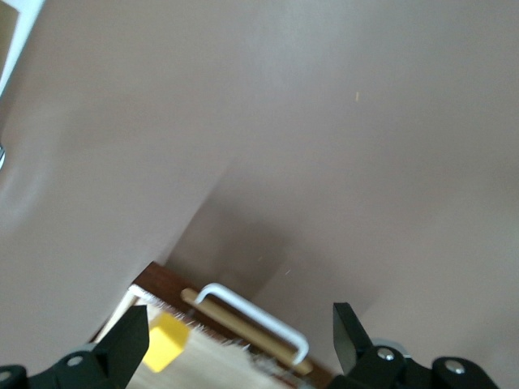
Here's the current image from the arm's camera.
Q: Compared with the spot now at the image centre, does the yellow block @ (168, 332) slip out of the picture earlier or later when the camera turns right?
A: earlier
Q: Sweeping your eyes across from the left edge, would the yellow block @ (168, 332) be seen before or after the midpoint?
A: before
